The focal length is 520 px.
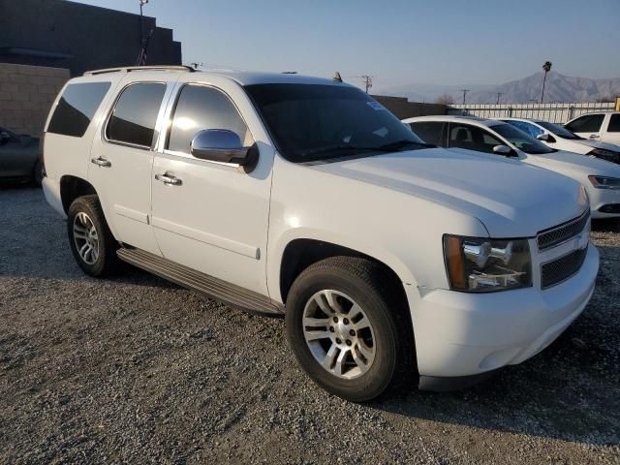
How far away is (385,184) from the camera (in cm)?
284

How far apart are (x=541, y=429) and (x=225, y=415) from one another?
1.72m

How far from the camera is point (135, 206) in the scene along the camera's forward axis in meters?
4.23

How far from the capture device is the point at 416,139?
4.20 m

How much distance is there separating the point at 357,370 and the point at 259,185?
1276 mm

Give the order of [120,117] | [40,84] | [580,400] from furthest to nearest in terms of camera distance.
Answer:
[40,84] > [120,117] > [580,400]

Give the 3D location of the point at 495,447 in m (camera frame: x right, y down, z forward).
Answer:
(0.95, 1.10, 2.65)

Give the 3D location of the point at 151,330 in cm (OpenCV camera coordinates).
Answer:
(-121, 75, 396)

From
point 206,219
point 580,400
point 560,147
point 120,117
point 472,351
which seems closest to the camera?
point 472,351

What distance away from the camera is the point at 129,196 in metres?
4.27

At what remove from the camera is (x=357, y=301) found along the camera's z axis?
2.78 m

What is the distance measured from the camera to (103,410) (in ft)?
9.62

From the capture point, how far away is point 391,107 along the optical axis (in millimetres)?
28047

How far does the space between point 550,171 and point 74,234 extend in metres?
4.37

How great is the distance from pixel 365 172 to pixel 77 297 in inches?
119

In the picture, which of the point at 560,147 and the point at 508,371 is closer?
the point at 508,371

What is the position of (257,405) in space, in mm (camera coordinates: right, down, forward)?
(-306, 1001, 2992)

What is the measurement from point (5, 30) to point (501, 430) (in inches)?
1159

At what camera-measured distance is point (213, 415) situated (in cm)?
290

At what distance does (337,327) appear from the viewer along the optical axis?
298 cm

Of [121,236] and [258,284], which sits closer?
[258,284]

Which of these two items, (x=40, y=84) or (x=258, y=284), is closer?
(x=258, y=284)

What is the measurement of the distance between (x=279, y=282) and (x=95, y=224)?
2362mm
